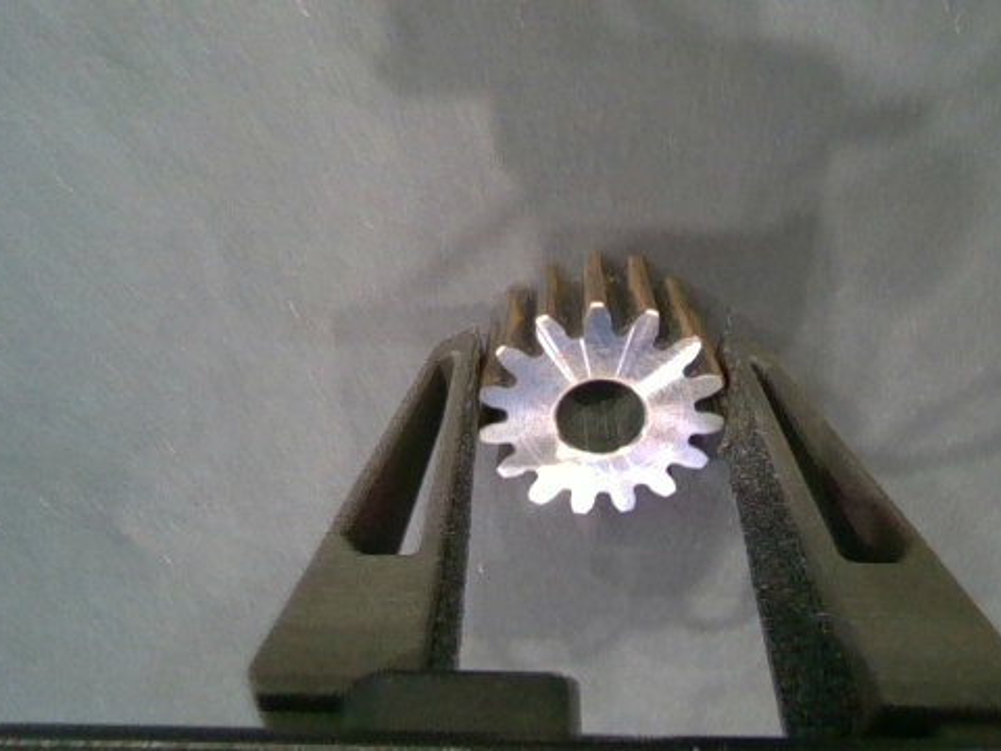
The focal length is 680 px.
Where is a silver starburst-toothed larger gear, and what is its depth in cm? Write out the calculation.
Position in the image: (597, 403)
Edges: (548, 280), (635, 488)
Apparent size = sqrt((635 - 548)^2 + (488 - 280)^2) = 225 px
Real size: about 4.2 cm
Depth = focal length * real size / apparent size = 680 * 4.2 / 225 = 12.7 cm
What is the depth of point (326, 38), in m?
0.109
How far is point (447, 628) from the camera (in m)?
0.077
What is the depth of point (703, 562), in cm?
16.6
